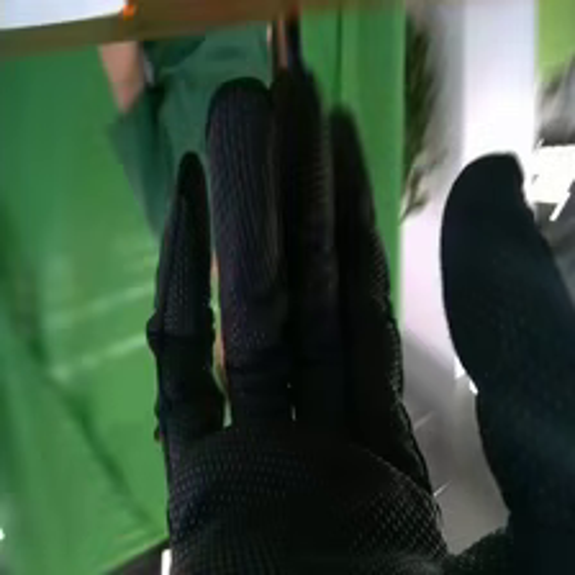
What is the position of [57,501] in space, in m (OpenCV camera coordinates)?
(-0.880, 0.461, 1.088)

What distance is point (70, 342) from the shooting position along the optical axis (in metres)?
1.048

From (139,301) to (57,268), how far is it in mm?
266

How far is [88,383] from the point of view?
42.92 inches

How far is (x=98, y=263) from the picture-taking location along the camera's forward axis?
1057 millimetres

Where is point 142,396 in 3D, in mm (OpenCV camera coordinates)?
(-602, 255, 1175)

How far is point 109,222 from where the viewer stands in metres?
1.051

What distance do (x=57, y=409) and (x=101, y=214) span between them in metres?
0.435

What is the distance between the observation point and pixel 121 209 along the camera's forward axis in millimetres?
1060

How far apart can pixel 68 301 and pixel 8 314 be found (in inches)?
6.33

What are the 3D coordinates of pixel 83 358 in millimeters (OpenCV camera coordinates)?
(-772, 153, 1073)

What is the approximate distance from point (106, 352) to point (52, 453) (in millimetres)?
270

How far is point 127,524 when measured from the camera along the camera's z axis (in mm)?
1201

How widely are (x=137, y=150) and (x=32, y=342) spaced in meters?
0.825

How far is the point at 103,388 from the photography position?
1.117 meters

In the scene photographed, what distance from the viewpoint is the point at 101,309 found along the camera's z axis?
3.543 feet

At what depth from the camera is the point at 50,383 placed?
1.034m

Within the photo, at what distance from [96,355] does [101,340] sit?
0.124ft
